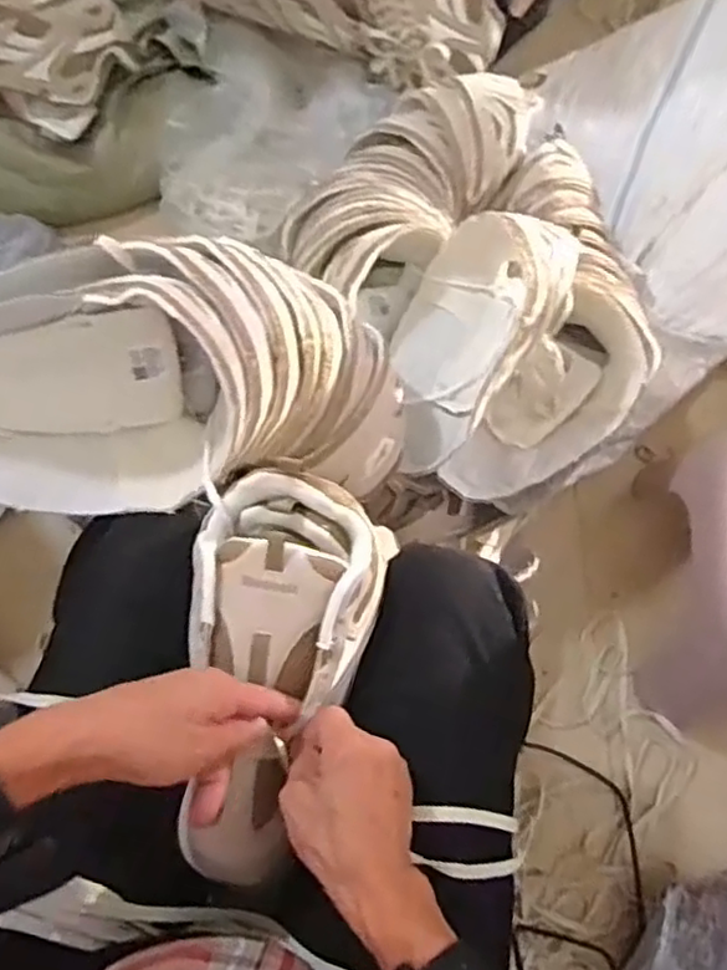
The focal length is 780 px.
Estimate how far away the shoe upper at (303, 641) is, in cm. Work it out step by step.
Opposite edges: (321, 480), (191, 867)
Actual span ~ 25.5 cm
Span in pixels = sqrt((321 - 191)**2 + (867 - 480)**2) = 408 px
Distance = focal length * actual span / span in pixels = 780 * 25.5 / 408 = 48.8 cm
